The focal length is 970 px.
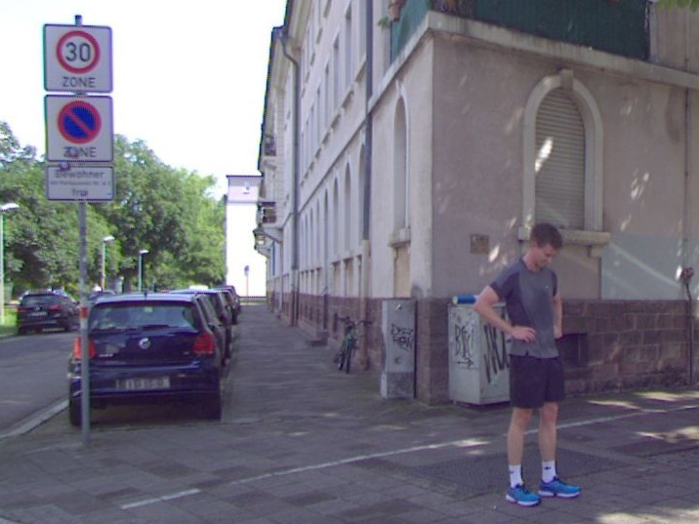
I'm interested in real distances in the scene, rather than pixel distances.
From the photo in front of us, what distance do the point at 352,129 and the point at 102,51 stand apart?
8.81 meters

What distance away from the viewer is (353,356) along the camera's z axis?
48.9 ft

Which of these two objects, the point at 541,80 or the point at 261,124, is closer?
the point at 541,80

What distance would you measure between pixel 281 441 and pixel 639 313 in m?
5.59

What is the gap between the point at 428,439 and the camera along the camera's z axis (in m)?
8.60

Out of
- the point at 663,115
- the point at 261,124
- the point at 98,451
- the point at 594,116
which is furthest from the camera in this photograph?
the point at 261,124

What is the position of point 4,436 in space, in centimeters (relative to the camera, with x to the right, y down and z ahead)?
(-326, 162, 976)

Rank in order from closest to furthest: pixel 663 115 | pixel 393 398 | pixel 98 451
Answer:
1. pixel 98 451
2. pixel 393 398
3. pixel 663 115

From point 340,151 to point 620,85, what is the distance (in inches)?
347

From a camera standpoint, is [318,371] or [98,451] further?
[318,371]

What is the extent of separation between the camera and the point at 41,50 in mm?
9061

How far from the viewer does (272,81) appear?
43.4 m

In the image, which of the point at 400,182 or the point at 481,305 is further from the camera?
the point at 400,182

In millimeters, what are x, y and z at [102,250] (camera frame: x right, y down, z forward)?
(-16526, -719, 68398)

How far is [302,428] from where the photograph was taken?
9.55 m

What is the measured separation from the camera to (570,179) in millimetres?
11770

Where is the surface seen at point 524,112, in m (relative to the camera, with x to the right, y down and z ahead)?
(2.05, -1.68, 11.16)

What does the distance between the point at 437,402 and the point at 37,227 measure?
4250 centimetres

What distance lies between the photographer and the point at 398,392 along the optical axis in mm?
11055

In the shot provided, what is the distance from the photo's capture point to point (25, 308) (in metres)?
34.6

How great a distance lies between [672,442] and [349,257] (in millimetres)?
10761

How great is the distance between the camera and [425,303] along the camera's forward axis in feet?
35.3

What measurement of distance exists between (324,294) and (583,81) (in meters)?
13.6
